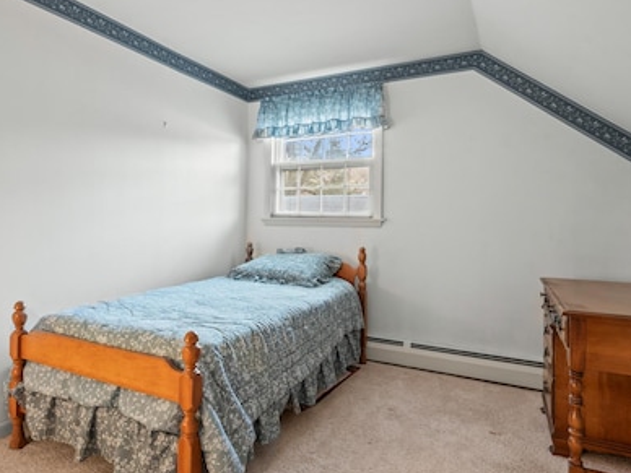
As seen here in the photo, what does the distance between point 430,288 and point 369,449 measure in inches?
61.6

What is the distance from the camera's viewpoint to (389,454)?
2324mm

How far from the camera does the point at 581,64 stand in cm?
257

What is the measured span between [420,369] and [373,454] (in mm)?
1406

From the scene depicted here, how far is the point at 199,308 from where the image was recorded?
8.14 feet

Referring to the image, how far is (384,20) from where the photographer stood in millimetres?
2825

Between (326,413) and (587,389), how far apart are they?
1.34 metres

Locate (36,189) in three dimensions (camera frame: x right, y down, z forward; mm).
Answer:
(-1586, -267, 2249)

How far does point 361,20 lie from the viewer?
280cm

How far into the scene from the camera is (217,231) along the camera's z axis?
3.83 meters

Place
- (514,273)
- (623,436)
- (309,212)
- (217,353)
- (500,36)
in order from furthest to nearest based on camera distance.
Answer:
(309,212) → (514,273) → (500,36) → (623,436) → (217,353)

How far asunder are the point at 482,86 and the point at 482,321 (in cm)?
175

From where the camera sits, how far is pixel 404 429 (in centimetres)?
260

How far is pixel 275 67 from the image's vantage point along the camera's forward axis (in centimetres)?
361

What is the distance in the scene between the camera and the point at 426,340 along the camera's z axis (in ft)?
12.0

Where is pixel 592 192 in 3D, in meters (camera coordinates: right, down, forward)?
(1.82, -0.31, 3.23)

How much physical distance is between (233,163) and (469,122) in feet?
6.59

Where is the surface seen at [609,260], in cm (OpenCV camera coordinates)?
(189, 14, 322)

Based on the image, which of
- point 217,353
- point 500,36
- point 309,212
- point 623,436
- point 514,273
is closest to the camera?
point 217,353

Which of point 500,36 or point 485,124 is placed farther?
point 485,124

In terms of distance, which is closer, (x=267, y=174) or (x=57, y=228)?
(x=57, y=228)

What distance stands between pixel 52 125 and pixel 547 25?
8.91ft

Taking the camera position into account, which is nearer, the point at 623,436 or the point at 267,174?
the point at 623,436
